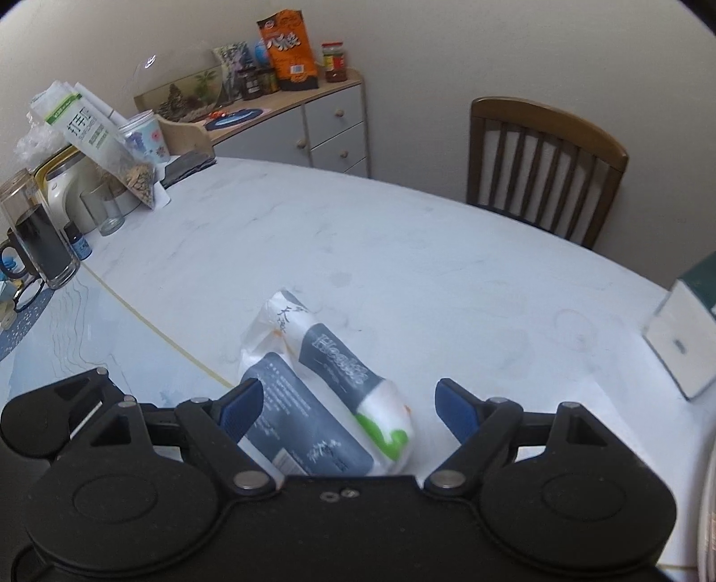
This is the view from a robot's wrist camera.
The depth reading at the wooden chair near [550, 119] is 647 mm.
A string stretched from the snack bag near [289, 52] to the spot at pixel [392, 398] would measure 977 mm.
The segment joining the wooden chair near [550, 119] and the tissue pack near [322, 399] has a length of 886 mm.
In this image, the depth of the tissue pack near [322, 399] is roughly 174 mm.
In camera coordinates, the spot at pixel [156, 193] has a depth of 449 mm.
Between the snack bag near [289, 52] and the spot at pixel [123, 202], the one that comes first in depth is the spot at pixel [123, 202].
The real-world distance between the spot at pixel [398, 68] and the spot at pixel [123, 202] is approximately 835 mm.
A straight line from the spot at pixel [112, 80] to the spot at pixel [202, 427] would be 900 mm long.
